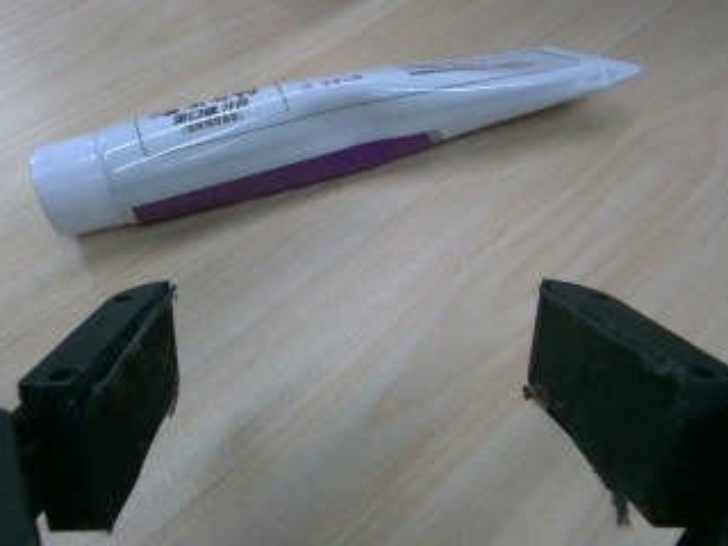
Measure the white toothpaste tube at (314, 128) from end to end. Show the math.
Actual size ≈ 19.0 cm
Edges: (37, 194), (608, 59)
Size in the image = √((608 − 37)² + (194 − 59)²) = 587 px
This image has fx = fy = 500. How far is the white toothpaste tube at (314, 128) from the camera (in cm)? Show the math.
Distance from the camera = focal length × actual size ÷ size in the image = 500 × 19.0 ÷ 587 = 16.2 cm
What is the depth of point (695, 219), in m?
0.162
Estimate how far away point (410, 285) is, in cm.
14.9
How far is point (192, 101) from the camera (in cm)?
19.2
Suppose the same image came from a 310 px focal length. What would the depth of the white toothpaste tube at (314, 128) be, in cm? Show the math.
Distance from the camera = focal length × actual size ÷ size in the image = 310 × 19.0 ÷ 587 = 10.0 cm
